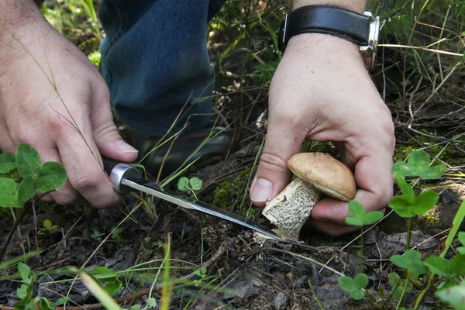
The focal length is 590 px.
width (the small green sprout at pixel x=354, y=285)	17 mm
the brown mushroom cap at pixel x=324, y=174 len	52 mm
